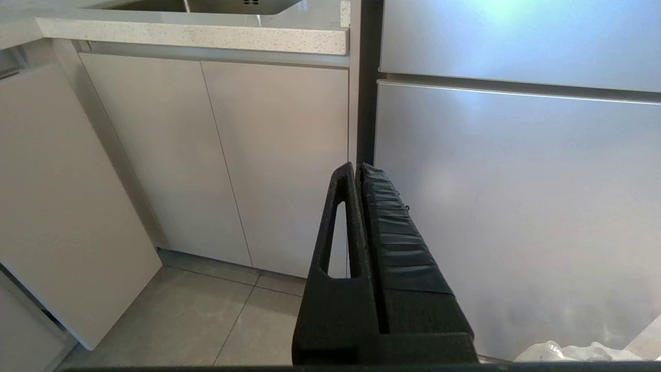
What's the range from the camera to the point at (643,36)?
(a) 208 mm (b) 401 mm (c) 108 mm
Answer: b
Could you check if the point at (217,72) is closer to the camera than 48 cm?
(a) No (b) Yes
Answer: a
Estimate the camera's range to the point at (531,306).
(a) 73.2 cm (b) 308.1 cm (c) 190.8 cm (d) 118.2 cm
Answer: a
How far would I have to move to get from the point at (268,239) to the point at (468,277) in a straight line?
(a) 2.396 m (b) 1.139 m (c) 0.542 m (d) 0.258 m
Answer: c
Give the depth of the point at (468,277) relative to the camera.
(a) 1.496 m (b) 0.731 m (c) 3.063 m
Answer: b
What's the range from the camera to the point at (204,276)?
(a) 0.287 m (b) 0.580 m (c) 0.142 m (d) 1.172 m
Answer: d
